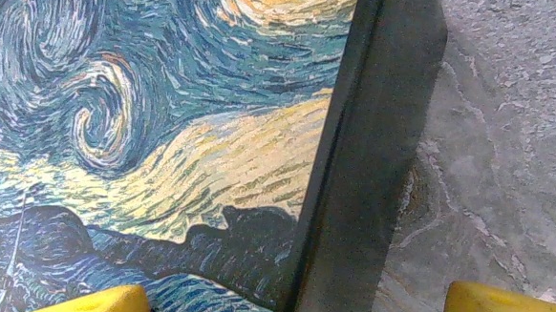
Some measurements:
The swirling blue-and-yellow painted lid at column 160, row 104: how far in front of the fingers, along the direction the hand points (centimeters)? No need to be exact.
2 cm
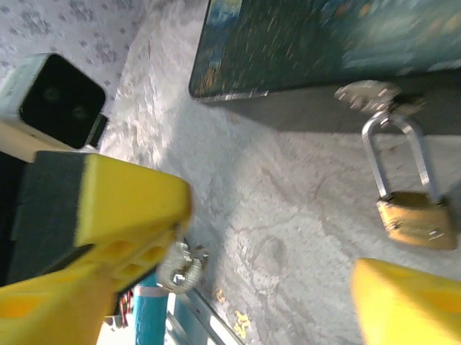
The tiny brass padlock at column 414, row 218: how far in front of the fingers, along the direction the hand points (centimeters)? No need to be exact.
4 cm
